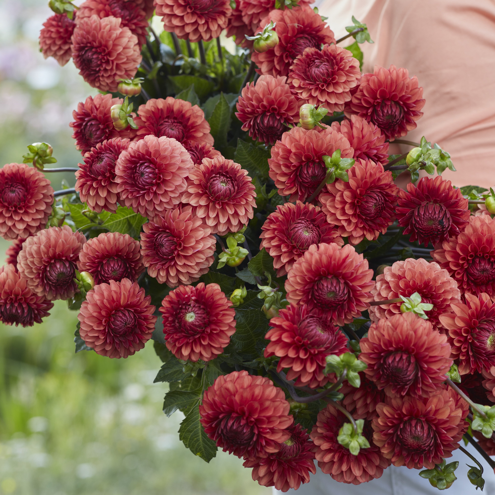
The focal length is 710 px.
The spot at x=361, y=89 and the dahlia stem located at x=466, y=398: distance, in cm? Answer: 35.2
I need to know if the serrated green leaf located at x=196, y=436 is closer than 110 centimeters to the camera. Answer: yes
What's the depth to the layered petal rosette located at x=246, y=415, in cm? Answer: 66.2
